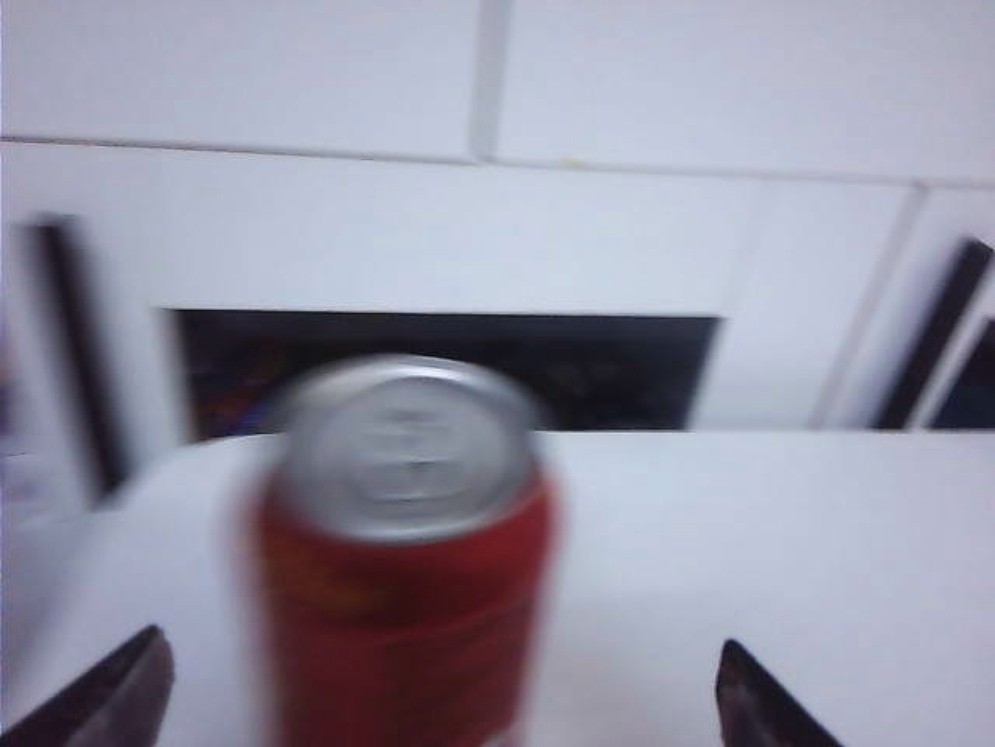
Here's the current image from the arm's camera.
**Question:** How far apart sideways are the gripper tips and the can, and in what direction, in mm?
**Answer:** 10 mm to the left.

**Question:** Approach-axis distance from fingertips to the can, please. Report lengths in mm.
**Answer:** 33 mm.

